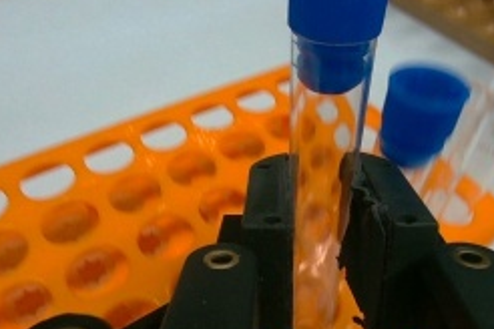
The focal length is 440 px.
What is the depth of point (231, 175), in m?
0.16
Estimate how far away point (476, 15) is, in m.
0.35
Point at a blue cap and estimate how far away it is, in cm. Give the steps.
Location: (428, 91)
Edges: (385, 109), (453, 124)
Apparent span = sqrt((453 - 385)**2 + (124 - 109)**2) = 70 px
Real span ~ 1.4 cm
Depth = focal length * real span / apparent span = 440 * 1.4 / 70 = 8.8 cm
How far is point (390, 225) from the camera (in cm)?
7.6
